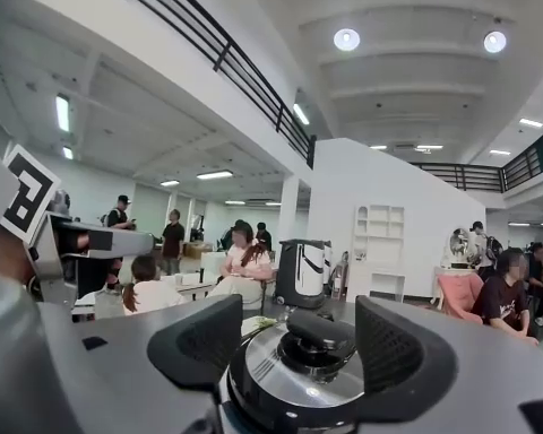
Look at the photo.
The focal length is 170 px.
Camera-to-spot at pixel (410, 294) range?
A. 8.4 ft
B. 17.1 ft
C. 71.6 ft
D. 35.0 ft
A
Range to the spot at pixel (398, 295)?
A. 8.0 ft
B. 4.8 ft
A
Work out how far the spot at pixel (428, 226) is from the camera's viewpoint.
A. 36.4 ft
B. 8.3 ft
C. 17.4 ft
B
Which is farther from the spot the photo was taken from, the spot at pixel (377, 123) or the spot at pixel (337, 286)?
A. the spot at pixel (377, 123)
B. the spot at pixel (337, 286)
A
Which has more distance from the camera: the spot at pixel (151, 123) or the spot at pixel (220, 111)?
A. the spot at pixel (151, 123)
B. the spot at pixel (220, 111)
A
What is the distance between the spot at pixel (337, 286) and the spot at pixel (377, 123), measured point to point?
A. 38.3 ft
B. 68.9 ft
C. 21.3 ft
D. 124.0 ft
C
Using depth, how far is the spot at pixel (410, 294) from the spot at pixel (428, 226)?
A. 7.9 ft
B. 4.6 ft
B
